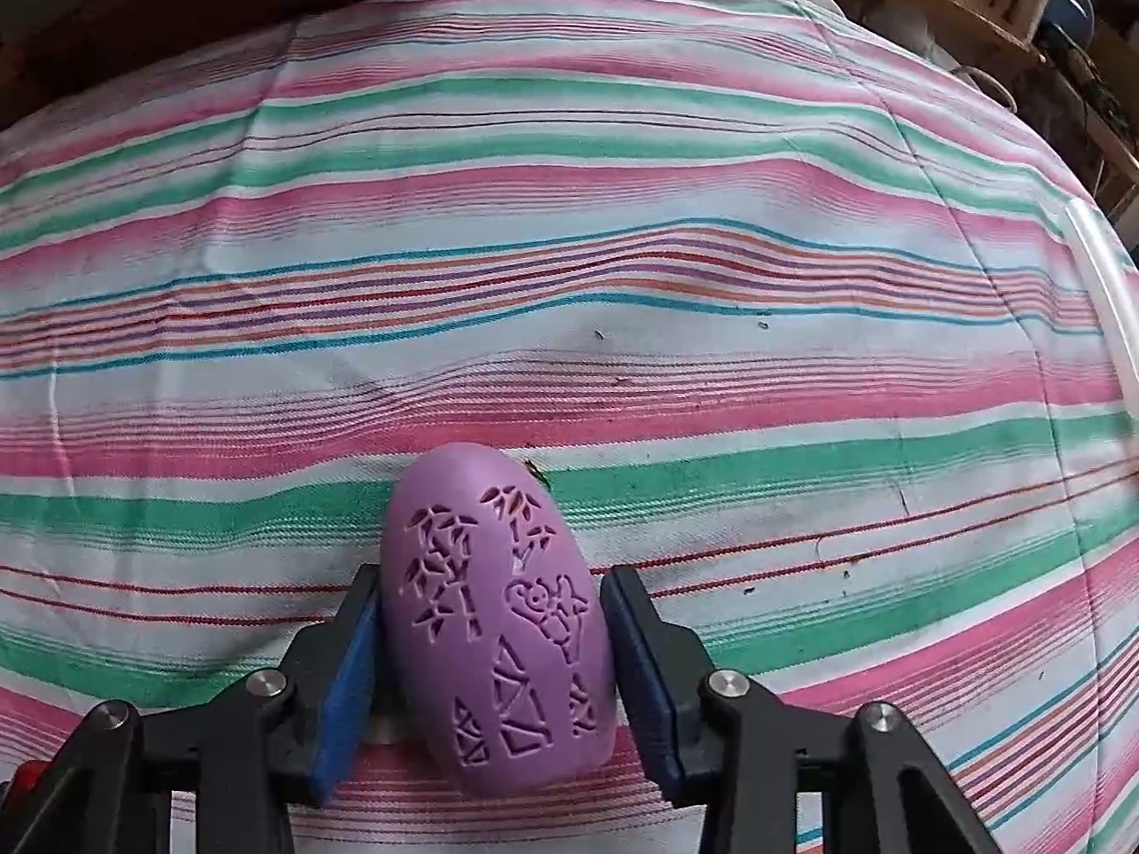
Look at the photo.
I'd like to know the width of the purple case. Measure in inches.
1.7
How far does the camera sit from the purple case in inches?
3.8
